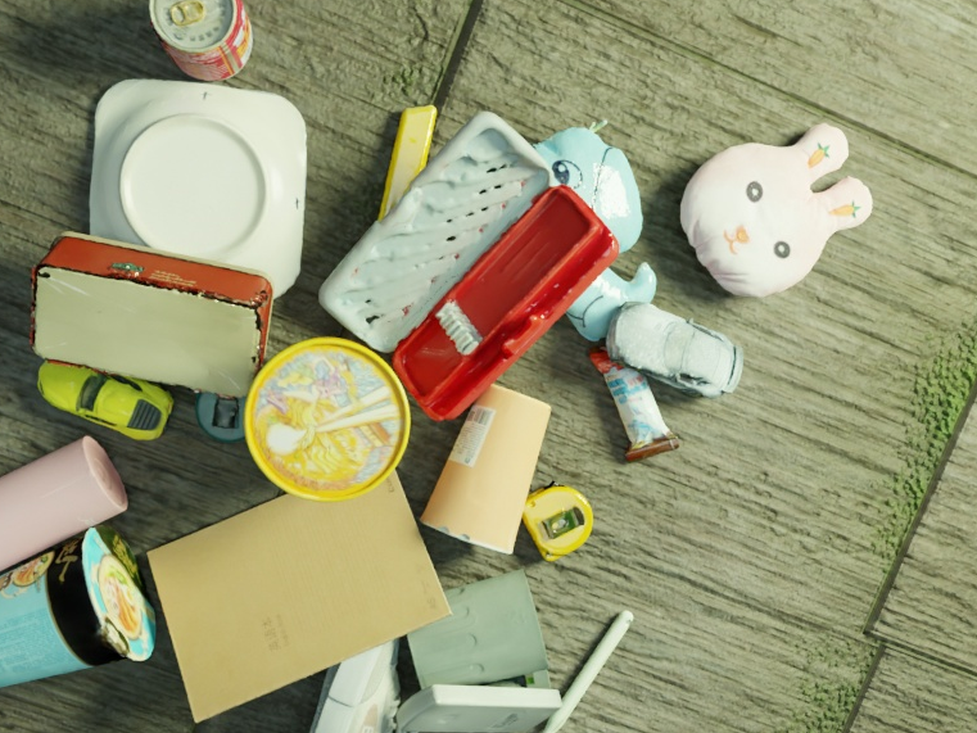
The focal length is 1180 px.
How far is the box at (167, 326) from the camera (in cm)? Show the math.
Opposite edges: (30, 283), (268, 333)
Actual span ≈ 18.1 cm
Apparent span = sqrt((268 - 30)^2 + (333 - 283)^2) = 243 px
Depth = focal length * actual span / apparent span = 1180 * 18.1 / 243 = 87.9 cm
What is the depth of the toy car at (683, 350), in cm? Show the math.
Opposite edges: (610, 322), (740, 378)
Actual span ≈ 11.3 cm
Apparent span = sqrt((740 - 610)^2 + (378 - 322)^2) = 142 px
Depth = focal length * actual span / apparent span = 1180 * 11.3 / 142 = 93.9 cm
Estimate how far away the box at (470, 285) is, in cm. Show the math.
Opposite edges: (548, 164), (368, 346)
Actual span ≈ 19.5 cm
Apparent span = sqrt((548 - 368)^2 + (346 - 164)^2) = 256 px
Depth = focal length * actual span / apparent span = 1180 * 19.5 / 256 = 89.9 cm
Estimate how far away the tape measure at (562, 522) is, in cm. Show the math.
Opposite edges: (542, 487), (576, 550)
Actual span ≈ 5.9 cm
Apparent span = sqrt((576 - 542)^2 + (550 - 487)^2) = 72 px
Depth = focal length * actual span / apparent span = 1180 * 5.9 / 72 = 96.7 cm
